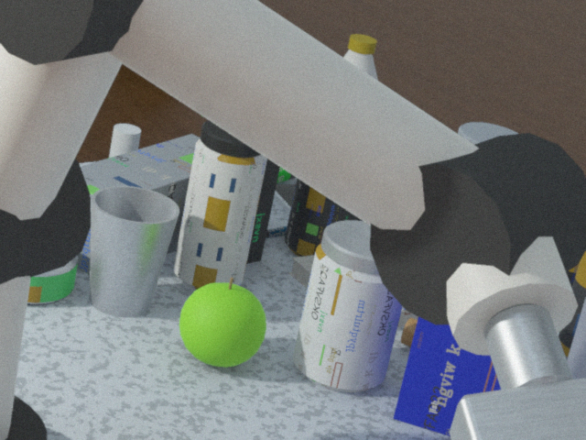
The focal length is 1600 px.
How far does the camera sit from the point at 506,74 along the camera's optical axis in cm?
531.7

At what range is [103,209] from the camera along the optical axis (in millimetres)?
1391

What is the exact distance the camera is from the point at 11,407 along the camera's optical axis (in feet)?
3.640

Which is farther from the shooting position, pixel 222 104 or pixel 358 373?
pixel 358 373

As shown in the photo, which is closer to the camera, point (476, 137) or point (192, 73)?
point (192, 73)

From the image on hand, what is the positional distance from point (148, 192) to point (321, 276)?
190mm

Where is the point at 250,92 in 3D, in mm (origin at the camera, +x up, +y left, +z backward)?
(74, 25, -928)

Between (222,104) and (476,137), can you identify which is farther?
(476,137)

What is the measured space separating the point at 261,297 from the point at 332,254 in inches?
7.35

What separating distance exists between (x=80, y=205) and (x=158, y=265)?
320 millimetres

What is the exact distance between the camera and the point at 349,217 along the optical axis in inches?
60.81

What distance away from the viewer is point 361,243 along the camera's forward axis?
1.310 m

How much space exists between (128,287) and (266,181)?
0.197m

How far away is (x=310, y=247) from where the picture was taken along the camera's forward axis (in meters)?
1.552

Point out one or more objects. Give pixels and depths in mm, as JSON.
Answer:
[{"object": "cup", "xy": [128, 247], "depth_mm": 1349}]

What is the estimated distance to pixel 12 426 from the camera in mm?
1131

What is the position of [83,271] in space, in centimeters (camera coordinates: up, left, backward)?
(-4.7, 18.9, -144.9)

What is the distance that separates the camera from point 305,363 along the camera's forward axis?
1.339m
